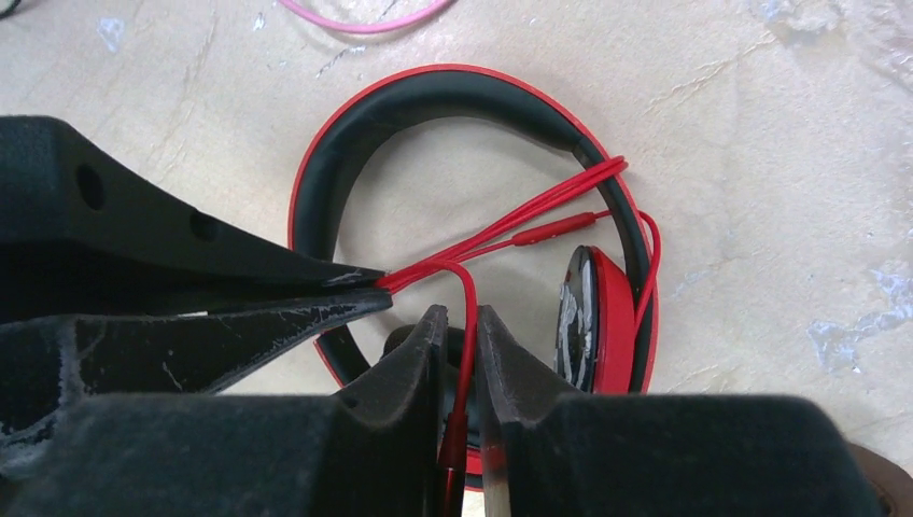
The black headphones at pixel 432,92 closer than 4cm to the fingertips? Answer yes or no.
no
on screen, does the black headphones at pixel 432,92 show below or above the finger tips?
above
